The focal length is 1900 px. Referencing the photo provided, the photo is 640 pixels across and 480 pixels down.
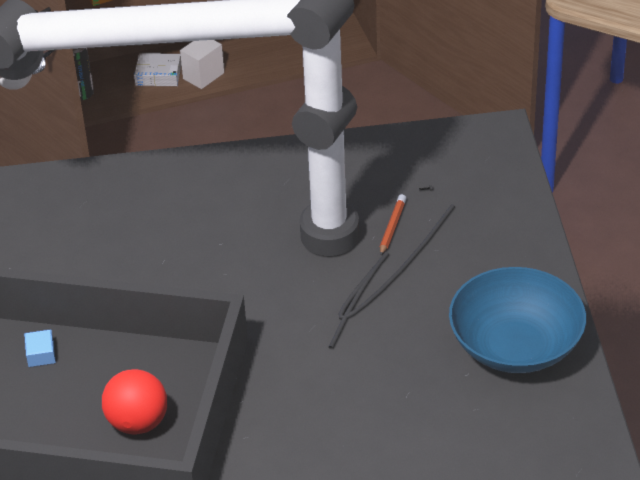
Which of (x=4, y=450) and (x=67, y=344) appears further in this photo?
(x=67, y=344)

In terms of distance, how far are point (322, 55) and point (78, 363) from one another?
1.490ft

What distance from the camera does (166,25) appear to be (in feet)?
6.865

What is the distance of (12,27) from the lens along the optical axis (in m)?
2.113

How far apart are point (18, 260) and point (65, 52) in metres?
1.023

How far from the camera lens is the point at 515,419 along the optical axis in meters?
2.106

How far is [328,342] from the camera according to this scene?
220.0 cm

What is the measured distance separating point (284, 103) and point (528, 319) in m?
1.812

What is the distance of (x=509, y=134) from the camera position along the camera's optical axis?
96.54 inches

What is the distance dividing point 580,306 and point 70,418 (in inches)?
23.27

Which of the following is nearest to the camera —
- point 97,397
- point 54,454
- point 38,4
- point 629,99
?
point 54,454

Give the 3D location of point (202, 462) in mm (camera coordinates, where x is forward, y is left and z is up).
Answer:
(2023, 125, -237)

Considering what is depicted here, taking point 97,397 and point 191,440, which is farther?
point 97,397

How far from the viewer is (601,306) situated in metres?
3.502

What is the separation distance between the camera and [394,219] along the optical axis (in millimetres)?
2331

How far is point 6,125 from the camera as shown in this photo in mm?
3631

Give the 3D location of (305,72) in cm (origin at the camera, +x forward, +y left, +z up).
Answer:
(213.5, 1.6, 18.8)
